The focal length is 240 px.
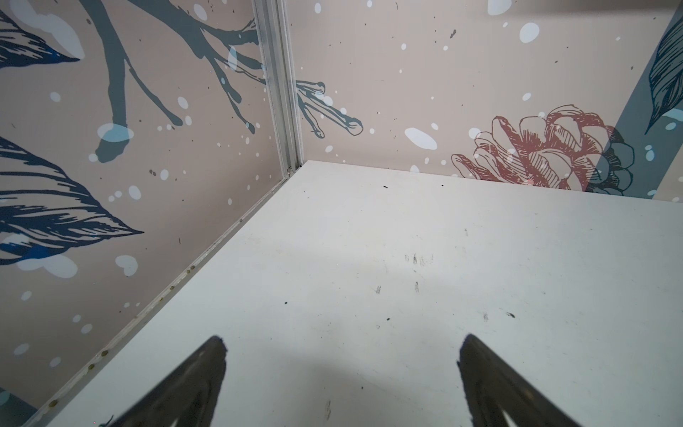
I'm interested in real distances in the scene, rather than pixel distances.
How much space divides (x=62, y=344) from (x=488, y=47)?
0.616 m

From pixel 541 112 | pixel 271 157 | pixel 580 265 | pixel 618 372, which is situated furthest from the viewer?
pixel 271 157

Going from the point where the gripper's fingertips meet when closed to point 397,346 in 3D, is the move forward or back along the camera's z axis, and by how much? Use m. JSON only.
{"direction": "forward", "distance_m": 0.109}

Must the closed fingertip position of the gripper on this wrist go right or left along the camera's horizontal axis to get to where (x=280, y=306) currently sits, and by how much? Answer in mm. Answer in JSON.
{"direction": "left", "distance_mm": 58}

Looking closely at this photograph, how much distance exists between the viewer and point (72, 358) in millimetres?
234

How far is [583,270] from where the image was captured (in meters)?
0.257

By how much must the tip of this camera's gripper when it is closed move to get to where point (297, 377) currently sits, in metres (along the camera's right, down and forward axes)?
(-0.032, 0.071, 0.092)

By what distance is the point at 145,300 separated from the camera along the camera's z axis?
0.965ft

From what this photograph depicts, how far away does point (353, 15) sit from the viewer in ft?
1.296

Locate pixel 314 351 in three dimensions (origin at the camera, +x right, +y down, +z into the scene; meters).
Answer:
(-0.022, 0.112, 0.201)

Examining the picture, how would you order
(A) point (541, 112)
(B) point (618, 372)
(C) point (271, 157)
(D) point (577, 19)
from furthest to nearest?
(C) point (271, 157), (A) point (541, 112), (D) point (577, 19), (B) point (618, 372)

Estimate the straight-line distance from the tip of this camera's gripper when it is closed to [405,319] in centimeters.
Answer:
14.8

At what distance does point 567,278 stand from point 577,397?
0.120 m

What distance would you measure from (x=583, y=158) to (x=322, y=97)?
461 mm

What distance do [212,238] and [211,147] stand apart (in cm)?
13.3

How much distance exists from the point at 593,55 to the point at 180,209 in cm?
60.5

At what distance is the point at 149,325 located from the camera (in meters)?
0.224

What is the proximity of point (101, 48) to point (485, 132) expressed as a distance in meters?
0.517

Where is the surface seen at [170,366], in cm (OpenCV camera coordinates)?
(-13.8, 12.1, 19.5)

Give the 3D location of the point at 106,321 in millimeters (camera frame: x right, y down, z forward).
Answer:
(-251, 114, 258)

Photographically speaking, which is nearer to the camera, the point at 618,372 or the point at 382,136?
the point at 618,372

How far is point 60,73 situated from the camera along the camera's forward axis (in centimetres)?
20.3

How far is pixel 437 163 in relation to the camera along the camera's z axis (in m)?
0.469

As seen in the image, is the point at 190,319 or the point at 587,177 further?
the point at 587,177

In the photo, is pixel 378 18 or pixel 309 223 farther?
pixel 378 18

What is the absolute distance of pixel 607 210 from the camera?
340 millimetres

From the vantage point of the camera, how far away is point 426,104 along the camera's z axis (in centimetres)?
42.8
